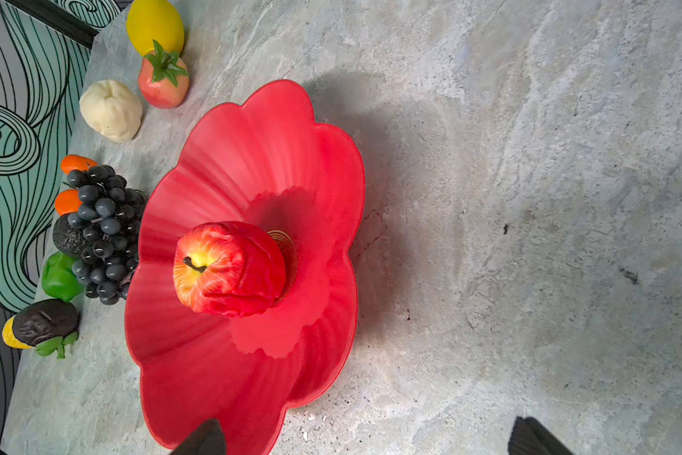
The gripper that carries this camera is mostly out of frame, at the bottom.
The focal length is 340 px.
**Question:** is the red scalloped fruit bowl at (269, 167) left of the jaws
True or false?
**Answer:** True.

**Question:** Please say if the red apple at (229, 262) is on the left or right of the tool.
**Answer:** Left.

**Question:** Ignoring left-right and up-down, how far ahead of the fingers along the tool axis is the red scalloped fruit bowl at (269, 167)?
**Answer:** 22.9 cm.

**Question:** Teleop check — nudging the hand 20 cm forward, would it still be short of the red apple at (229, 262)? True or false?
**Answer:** False.

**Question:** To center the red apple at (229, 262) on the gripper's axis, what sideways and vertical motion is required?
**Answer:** 8.8 cm left and 2.2 cm down.

